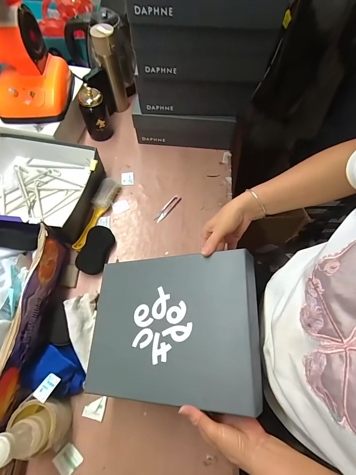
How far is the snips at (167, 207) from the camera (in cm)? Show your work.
Opposite edges: (178, 196), (155, 221)
Actual size across the line of sight ≈ 9.8 cm
Apparent size = sqrt((178 - 155)^2 + (221 - 196)^2) = 34 px
Focal length ≈ 260 px
Distance = focal length * actual size / apparent size = 260 * 9.8 / 34 = 74.9 cm
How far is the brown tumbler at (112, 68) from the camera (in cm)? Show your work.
Opposite edges: (100, 23), (119, 112)
Actual size across the line of sight ≈ 28.3 cm
Apparent size = sqrt((119 - 100)^2 + (112 - 23)^2) = 91 px
Distance = focal length * actual size / apparent size = 260 * 28.3 / 91 = 80.9 cm
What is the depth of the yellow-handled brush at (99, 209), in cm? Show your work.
Opposite edges: (114, 180), (74, 249)
Actual size across the line of sight ≈ 22.3 cm
Apparent size = sqrt((114 - 74)^2 + (249 - 180)^2) = 80 px
Distance = focal length * actual size / apparent size = 260 * 22.3 / 80 = 72.5 cm
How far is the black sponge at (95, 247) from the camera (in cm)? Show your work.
Opposite edges: (107, 227), (84, 273)
Actual size across the line of sight ≈ 13.2 cm
Apparent size = sqrt((107 - 84)^2 + (273 - 227)^2) = 51 px
Distance = focal length * actual size / apparent size = 260 * 13.2 / 51 = 67.3 cm
